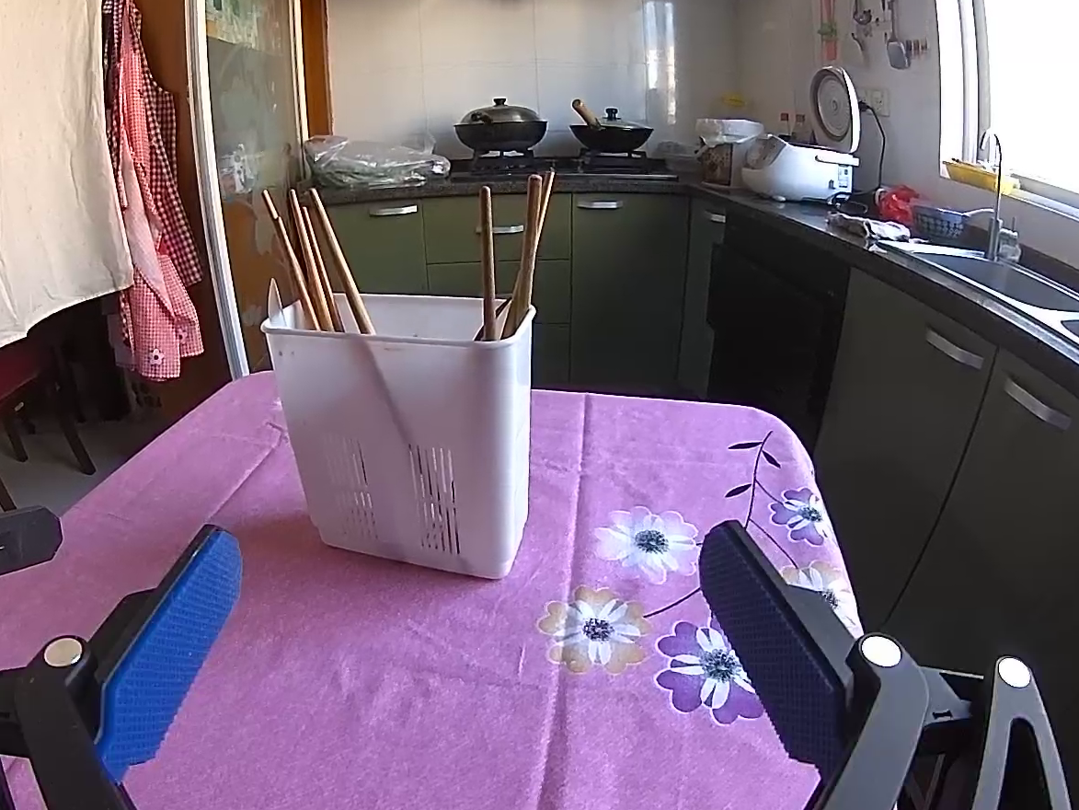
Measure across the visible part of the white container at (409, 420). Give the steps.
Actual span ≈ 16.2 cm
Opposite edges: (391, 558), (398, 296)
Apparent span = √((398 - 391)² + (558 - 296)²) = 262 px
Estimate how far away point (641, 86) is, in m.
2.02
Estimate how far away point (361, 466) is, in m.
0.32
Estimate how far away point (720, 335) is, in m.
1.50
